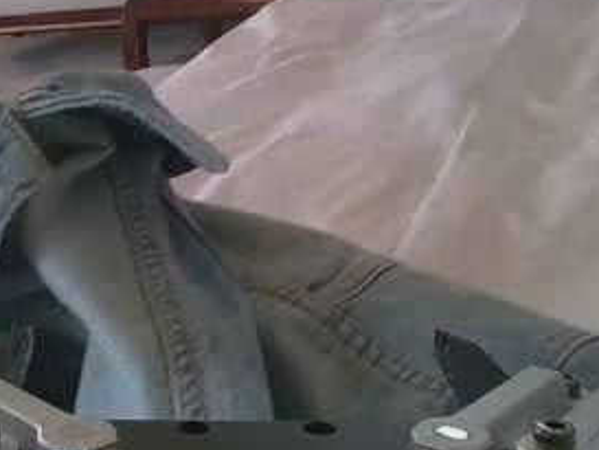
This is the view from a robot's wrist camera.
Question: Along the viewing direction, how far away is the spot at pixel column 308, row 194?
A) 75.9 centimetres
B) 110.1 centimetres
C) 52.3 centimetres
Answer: A

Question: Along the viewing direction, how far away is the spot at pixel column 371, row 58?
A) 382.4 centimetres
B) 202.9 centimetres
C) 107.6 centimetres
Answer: C

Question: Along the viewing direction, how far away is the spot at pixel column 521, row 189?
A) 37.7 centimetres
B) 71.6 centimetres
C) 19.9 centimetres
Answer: B

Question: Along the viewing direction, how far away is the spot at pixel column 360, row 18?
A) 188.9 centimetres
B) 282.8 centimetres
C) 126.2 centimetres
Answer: C

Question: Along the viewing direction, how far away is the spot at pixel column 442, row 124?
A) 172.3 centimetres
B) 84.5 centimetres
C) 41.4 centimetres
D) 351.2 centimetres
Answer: B

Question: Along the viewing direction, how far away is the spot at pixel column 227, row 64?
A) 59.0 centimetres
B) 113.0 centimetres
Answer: B

